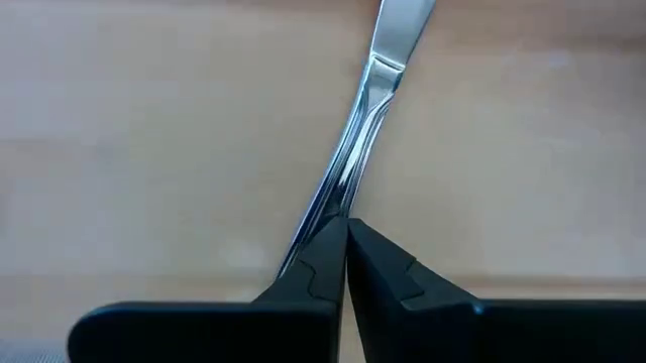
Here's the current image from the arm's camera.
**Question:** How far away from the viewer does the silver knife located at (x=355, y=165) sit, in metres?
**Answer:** 0.105

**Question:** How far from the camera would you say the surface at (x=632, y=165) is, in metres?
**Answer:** 0.106

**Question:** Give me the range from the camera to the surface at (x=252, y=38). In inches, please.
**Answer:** 4.0

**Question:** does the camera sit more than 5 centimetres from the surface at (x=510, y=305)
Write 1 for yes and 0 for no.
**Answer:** 0

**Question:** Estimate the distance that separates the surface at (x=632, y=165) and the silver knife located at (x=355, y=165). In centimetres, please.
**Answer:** 9.1

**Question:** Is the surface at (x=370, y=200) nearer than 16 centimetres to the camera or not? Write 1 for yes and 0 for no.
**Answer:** 1

